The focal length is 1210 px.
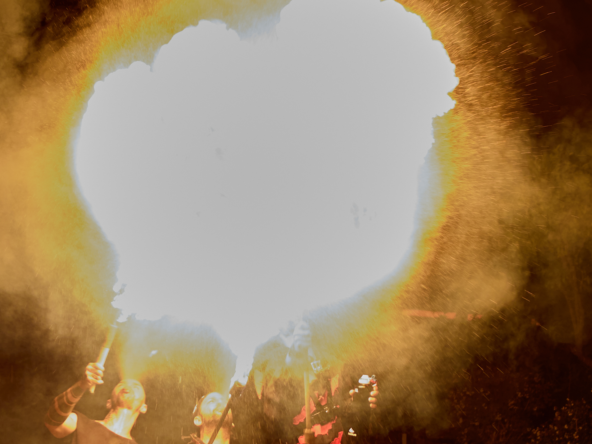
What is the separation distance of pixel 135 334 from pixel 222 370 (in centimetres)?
228

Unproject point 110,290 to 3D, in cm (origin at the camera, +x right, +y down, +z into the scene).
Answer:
(-263, 96, 1697)

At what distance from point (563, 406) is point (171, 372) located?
205 inches

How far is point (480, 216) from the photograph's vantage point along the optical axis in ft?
51.0

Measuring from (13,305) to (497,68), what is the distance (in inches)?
738

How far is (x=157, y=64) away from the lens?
9.49 meters

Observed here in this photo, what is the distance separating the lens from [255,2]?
10243 millimetres

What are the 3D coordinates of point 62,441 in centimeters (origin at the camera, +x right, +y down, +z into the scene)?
(-126, 119, 644)

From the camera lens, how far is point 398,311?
1501 centimetres

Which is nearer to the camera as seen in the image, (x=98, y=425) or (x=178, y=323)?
(x=98, y=425)

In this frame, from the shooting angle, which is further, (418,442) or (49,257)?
(49,257)

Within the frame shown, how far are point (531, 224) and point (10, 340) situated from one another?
13.7 m

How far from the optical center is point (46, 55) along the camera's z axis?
16581 mm

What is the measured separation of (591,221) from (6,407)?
14.2 m

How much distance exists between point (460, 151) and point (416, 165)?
7.56 ft

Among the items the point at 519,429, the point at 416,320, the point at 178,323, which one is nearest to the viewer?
the point at 178,323

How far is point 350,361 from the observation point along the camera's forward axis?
7.87m

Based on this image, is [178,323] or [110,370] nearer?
[178,323]

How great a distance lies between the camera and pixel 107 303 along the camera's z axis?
1757 cm

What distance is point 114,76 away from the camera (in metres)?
9.76

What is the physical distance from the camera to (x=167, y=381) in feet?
53.0

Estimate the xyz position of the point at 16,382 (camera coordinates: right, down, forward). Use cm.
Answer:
(-602, 346, 2551)

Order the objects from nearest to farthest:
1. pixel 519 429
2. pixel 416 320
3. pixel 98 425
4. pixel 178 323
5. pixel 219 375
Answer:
pixel 98 425, pixel 219 375, pixel 178 323, pixel 519 429, pixel 416 320
